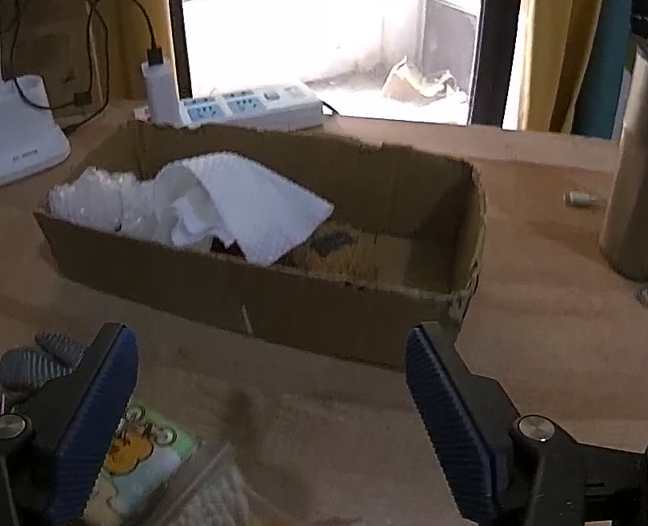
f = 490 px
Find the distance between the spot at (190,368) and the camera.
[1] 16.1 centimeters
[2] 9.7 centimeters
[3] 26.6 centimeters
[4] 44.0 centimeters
[3]

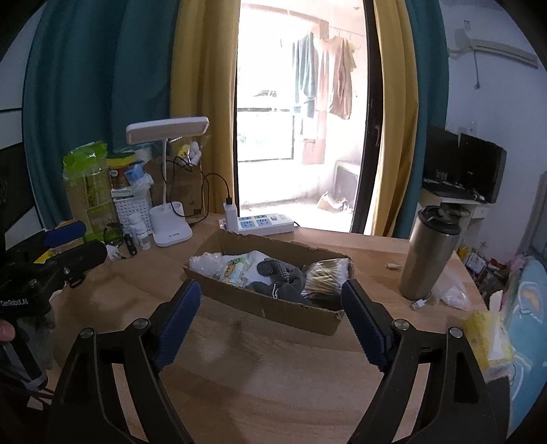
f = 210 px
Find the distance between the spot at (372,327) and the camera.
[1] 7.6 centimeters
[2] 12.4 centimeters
[1]

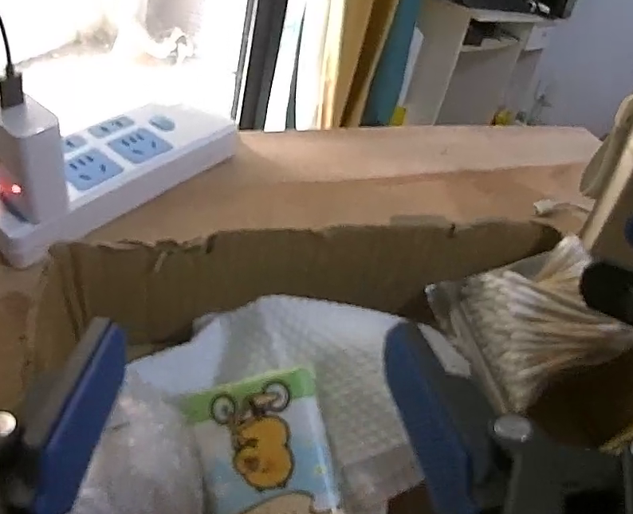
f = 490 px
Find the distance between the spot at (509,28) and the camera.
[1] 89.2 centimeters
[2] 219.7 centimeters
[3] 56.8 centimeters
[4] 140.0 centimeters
[4]

